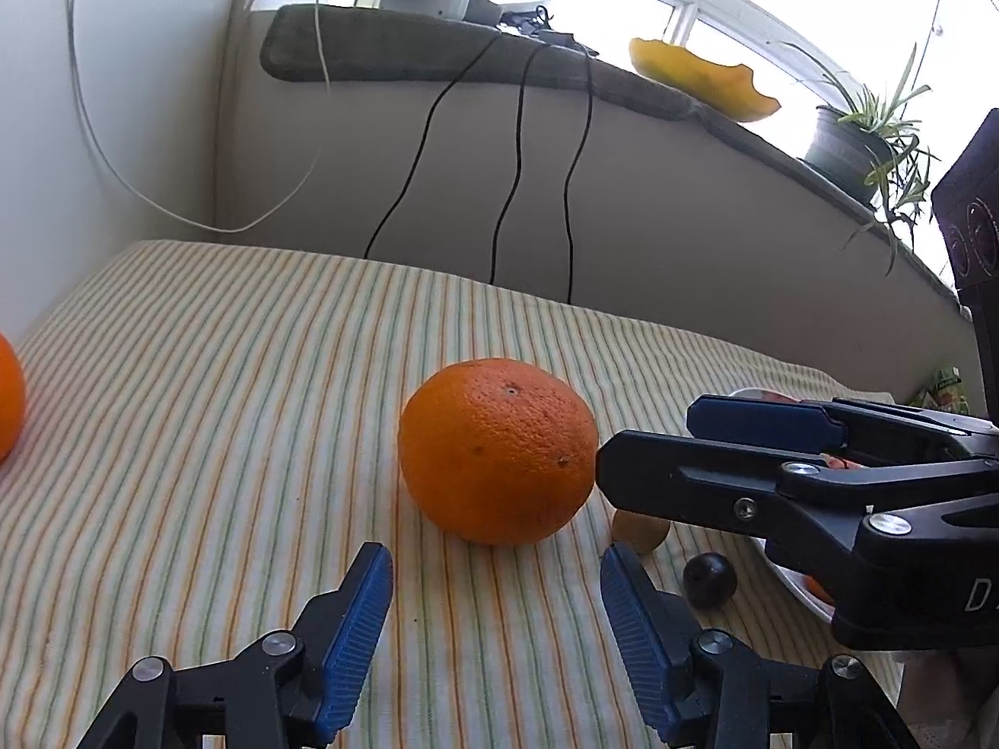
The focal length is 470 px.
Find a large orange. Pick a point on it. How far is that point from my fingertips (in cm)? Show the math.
Where the fingertips would meet: at (495, 551), depth ~ 13.1 cm
Large orange: at (497, 450), depth ~ 14.2 cm
Forward = object depth - fingertip depth = 14.2 - 13.1 = 1.1 cm
Right of the fingertips ~ 0.1 cm
Down from the fingertips ~ -2.9 cm
Straight-line distance = sqrt(forward**2 + right**2 + down**2) = sqrt(1.1**2 + 0.1**2 + (-2.9)**2) = 3.1 cm
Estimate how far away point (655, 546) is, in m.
0.185
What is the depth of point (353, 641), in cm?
8.5
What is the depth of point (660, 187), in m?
0.414
